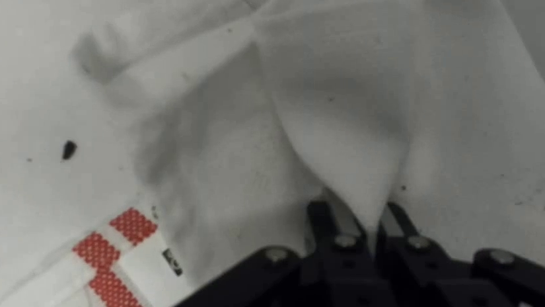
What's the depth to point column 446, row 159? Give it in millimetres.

approximately 184 mm

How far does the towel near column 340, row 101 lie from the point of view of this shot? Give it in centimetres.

approximately 16.8 cm

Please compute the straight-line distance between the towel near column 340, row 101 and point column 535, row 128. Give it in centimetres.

approximately 7.9 cm

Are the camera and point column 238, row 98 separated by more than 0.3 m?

no

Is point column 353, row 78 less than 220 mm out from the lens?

yes

